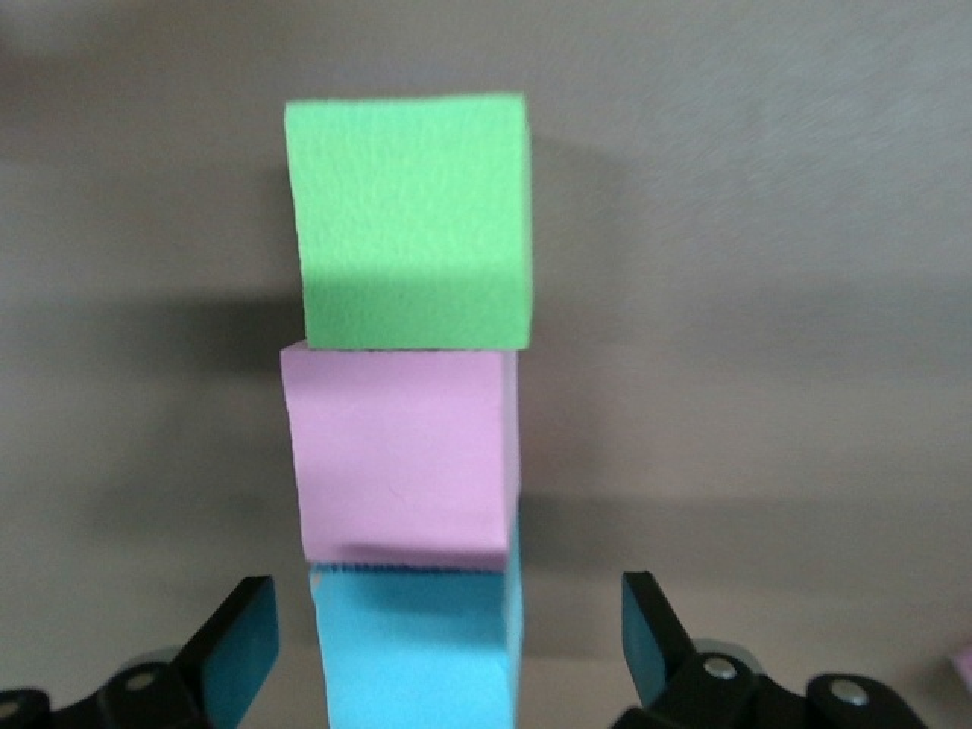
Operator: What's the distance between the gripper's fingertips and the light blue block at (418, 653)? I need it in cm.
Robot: 2.0 centimeters
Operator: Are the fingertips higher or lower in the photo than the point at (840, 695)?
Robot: higher
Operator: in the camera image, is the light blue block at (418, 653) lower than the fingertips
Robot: yes
